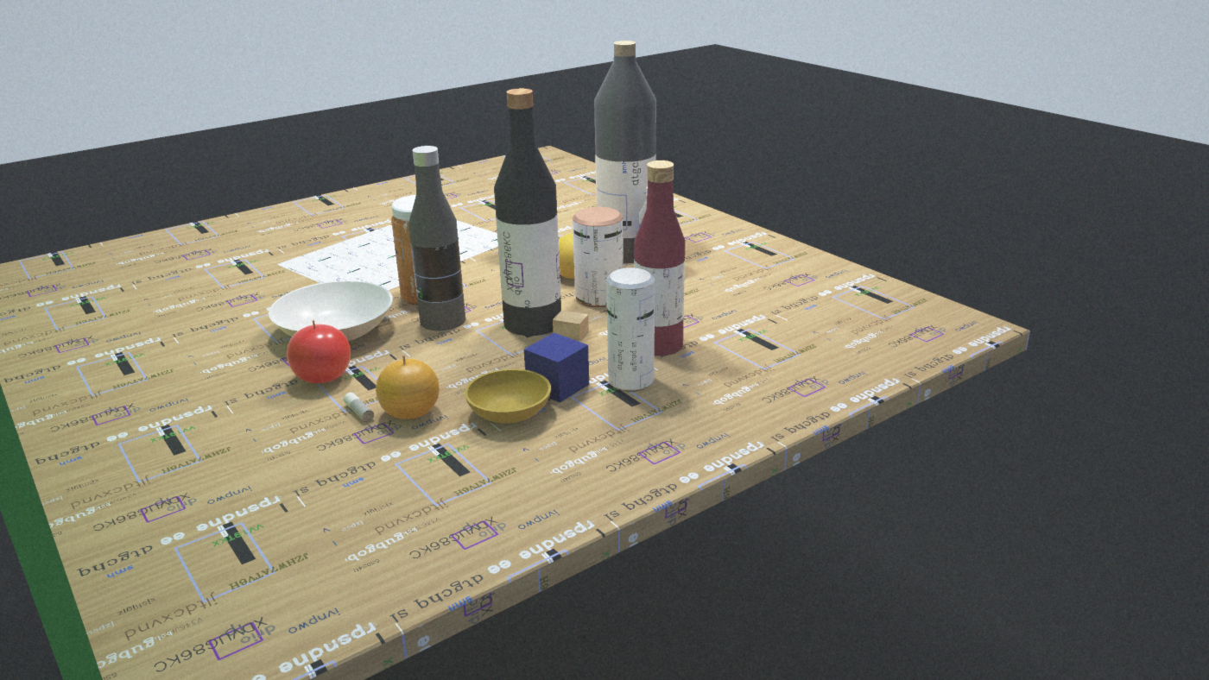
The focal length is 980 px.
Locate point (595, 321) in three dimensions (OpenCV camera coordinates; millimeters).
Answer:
(-12, -24, 1277)

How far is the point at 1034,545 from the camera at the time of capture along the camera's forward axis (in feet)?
6.877

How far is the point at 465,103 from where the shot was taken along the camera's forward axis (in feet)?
18.927

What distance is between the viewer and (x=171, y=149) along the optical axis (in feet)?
16.374

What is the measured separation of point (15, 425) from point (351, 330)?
0.373 meters

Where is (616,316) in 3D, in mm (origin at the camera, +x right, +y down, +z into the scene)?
(13, -26, 1071)

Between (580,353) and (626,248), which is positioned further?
(626,248)

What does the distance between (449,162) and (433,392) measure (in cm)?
379.9

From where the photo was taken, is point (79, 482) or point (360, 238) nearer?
point (79, 482)

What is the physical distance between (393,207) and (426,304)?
0.465 feet

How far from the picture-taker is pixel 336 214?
166.8 cm

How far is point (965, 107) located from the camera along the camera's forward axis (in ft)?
17.909

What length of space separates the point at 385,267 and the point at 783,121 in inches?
164.10

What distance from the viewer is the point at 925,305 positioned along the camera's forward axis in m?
1.301

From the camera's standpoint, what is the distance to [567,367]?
108.7 centimetres

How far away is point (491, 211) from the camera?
1665 mm

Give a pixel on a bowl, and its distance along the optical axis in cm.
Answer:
(332, 307), 130.4 cm

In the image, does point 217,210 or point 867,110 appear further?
point 867,110
